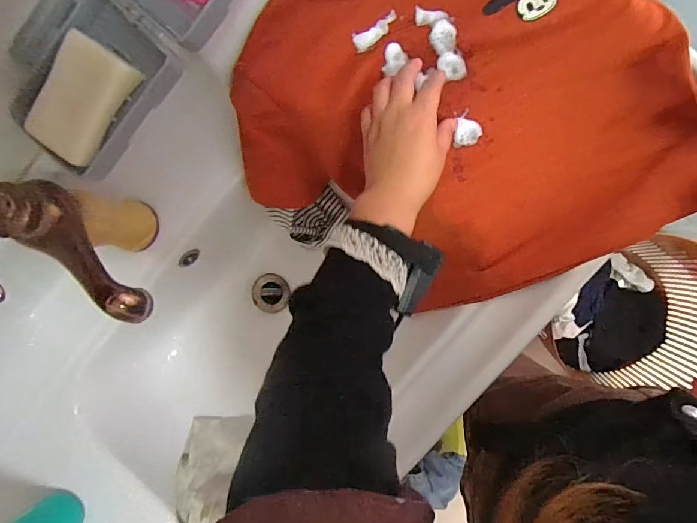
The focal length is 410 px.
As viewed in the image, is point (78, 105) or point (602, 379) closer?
point (78, 105)

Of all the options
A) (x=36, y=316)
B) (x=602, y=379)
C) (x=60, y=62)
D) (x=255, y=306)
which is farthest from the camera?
(x=602, y=379)

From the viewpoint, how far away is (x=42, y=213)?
1.200 ft

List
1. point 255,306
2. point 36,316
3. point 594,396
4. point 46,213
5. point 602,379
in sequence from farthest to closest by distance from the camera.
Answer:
point 602,379
point 255,306
point 36,316
point 594,396
point 46,213

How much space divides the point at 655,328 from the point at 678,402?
961 mm

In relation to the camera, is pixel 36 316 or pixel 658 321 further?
pixel 658 321

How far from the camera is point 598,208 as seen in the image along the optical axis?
0.403 metres

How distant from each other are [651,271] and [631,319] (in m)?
0.143

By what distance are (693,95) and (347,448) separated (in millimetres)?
421

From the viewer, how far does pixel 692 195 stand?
36.3 cm

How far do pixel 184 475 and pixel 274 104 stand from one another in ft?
1.599

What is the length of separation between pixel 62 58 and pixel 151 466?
501mm

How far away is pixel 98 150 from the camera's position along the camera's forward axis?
1.116ft

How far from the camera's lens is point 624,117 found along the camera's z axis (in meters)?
0.387

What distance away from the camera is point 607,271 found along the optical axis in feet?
3.623

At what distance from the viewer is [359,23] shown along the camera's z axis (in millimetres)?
449

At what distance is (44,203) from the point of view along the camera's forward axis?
0.363m

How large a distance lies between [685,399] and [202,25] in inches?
18.43

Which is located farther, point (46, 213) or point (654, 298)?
point (654, 298)

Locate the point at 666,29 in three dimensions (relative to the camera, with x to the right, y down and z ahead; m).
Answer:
(0.287, -0.209, 0.354)

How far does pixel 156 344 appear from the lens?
57.8cm

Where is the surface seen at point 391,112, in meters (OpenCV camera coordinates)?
(0.040, -0.135, 0.372)

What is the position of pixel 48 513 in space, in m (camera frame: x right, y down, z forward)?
(-0.357, 0.301, 0.513)
